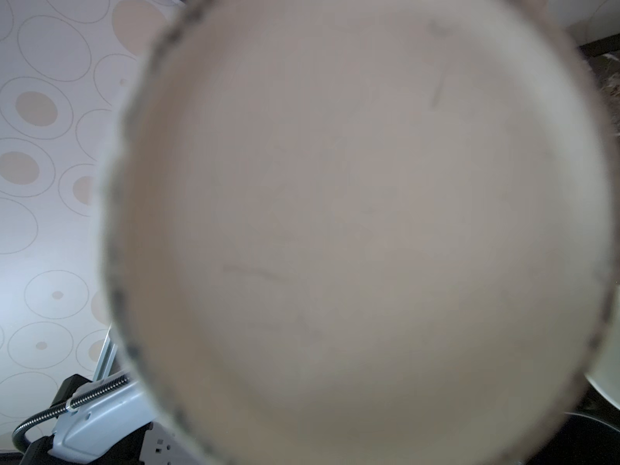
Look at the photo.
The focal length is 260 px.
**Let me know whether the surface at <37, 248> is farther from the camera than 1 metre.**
No

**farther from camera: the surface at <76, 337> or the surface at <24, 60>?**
The surface at <76, 337>

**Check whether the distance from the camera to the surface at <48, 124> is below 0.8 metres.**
Yes

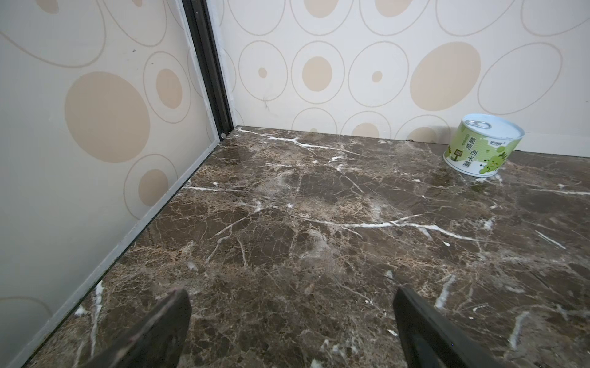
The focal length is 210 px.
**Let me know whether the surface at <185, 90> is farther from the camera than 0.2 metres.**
Yes

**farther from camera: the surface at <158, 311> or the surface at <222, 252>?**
The surface at <222, 252>

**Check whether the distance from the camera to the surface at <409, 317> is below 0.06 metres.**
No

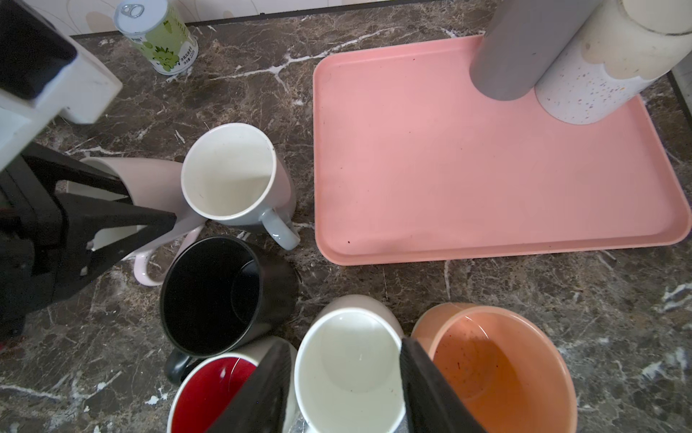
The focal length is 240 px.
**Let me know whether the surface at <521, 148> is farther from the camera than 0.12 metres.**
Yes

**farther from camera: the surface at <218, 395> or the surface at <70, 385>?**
The surface at <70, 385>

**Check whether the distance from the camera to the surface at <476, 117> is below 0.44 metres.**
Yes

